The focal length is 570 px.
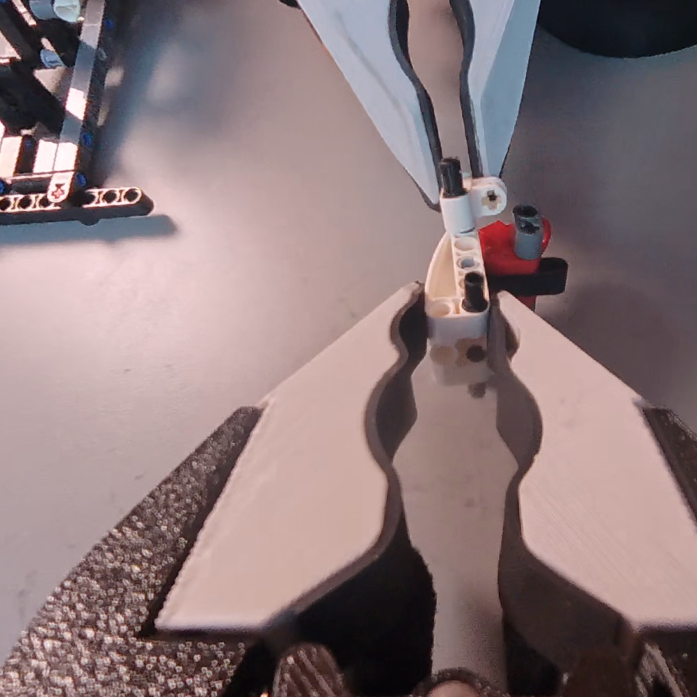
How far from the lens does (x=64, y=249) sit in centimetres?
23.8

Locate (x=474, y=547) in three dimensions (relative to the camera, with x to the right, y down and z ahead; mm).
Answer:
(36, 55, 150)

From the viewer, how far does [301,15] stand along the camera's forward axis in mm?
260

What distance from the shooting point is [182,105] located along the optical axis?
0.835 feet

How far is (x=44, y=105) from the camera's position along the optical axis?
9.53 inches

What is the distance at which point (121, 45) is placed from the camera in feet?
0.92

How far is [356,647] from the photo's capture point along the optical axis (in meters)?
0.07

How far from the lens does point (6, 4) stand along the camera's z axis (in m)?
0.25

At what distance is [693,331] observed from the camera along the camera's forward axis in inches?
6.06

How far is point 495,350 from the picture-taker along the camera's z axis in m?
0.13
